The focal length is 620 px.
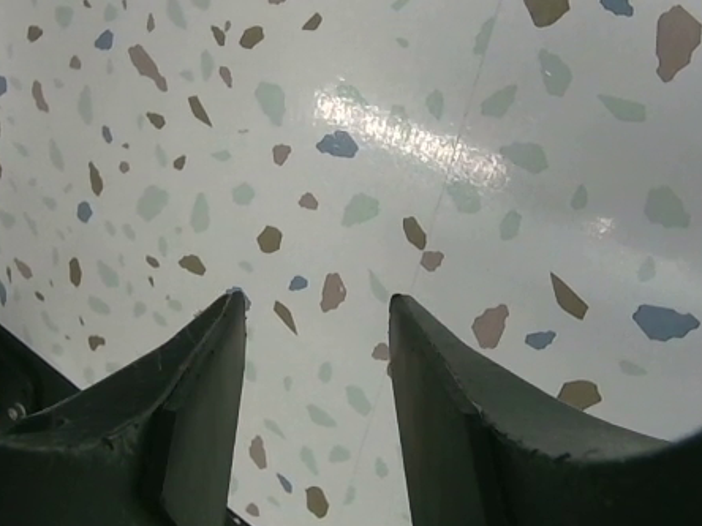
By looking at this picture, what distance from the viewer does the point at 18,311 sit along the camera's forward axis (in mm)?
437

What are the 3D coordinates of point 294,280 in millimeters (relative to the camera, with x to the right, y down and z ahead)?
(-26, 8, 288)

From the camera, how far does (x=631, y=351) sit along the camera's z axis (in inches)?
8.57

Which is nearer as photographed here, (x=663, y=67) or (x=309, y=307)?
(x=663, y=67)

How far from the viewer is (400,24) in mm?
224

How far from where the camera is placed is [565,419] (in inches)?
3.04

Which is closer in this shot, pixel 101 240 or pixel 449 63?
pixel 449 63

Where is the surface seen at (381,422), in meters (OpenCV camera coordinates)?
(0.014, 0.072, 0.286)

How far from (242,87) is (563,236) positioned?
149 mm

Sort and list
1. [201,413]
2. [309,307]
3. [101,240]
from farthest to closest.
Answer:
[101,240] > [309,307] > [201,413]

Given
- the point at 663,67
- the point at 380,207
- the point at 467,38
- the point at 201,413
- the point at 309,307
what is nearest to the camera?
the point at 201,413

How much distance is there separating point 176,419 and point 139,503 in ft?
0.049

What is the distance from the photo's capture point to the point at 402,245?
0.828ft

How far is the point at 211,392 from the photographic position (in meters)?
0.103

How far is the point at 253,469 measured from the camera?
34.5cm

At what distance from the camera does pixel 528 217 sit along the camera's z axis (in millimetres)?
221

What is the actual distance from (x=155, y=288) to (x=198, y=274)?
38 millimetres

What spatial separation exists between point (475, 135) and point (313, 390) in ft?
0.485

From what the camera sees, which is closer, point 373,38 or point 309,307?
point 373,38

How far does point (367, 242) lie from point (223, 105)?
0.304 feet

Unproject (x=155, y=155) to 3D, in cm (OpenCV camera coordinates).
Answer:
(-10.0, -5.5, 31.3)

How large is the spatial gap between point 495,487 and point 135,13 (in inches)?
11.60

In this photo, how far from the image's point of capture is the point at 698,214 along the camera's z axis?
7.62 inches
